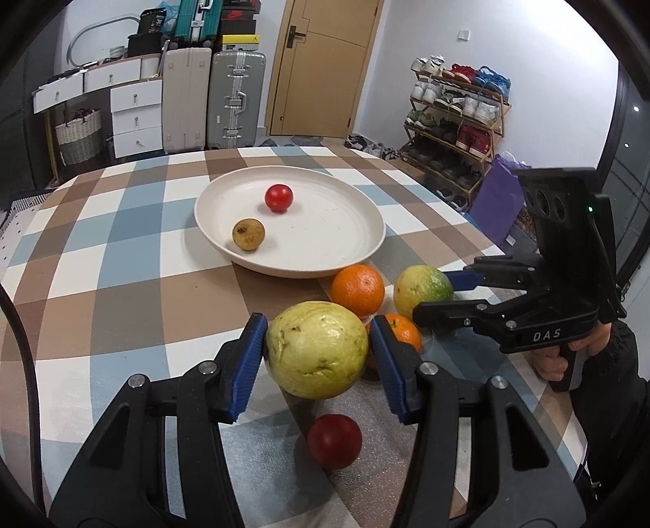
Prompt: What's the depth of the small brown fruit near [249, 234] in this frame (cm)? Leave out the unit.
Response: 24.8

Prompt: If I drew a straight line from the dark red fruit near [334, 440] to the small red fruit near [278, 197], how long would it be (cm)? Leave out the unit.
Response: 27.1

Prompt: Is the separation between the green-yellow fruit near [423, 289] and the camera under 12 cm?
Response: No.

Prompt: What's the camera's distance to the dark red fruit near [334, 440] (cm)? Leave out the unit.
Response: 11.1

Prompt: For the log: distance between the green-yellow fruit near [423, 289] and the pale yellow fruit near [317, 349] (cm)? Leave out the unit.
Response: 13.4

Prompt: What's the distance from my viewpoint to the pale yellow fruit near [317, 349] (cm)? Leave out the unit.
Response: 9.6

Prompt: Does the small red fruit near [278, 197] lie farther from the camera than the checkered table near [121, 252]?
Response: Yes.

Prompt: Let me know how far beyond the spot at pixel [316, 190] the spot at pixel [302, 55] sits along the viewing direction. Report lengths in cm. Leave out the unit.
Response: 153.2

